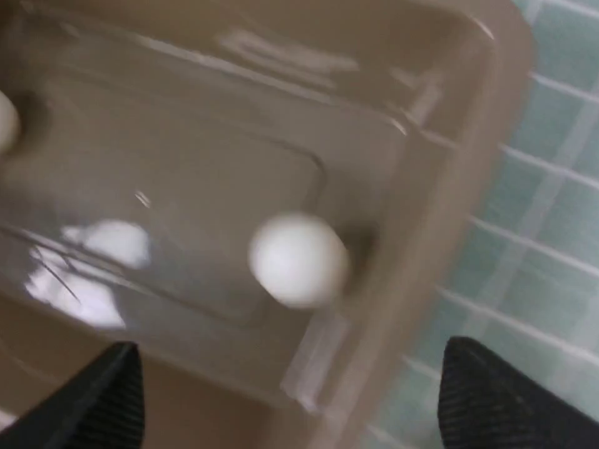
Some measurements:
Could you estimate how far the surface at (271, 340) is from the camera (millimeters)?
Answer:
About 289 millimeters
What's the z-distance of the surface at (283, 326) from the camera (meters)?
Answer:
About 0.289 meters
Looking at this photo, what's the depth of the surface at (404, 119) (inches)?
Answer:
About 11.4 inches
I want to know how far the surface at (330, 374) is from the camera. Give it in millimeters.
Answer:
About 228 millimeters
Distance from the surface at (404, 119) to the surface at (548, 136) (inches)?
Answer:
About 2.8 inches
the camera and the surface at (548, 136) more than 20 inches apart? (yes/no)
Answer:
No
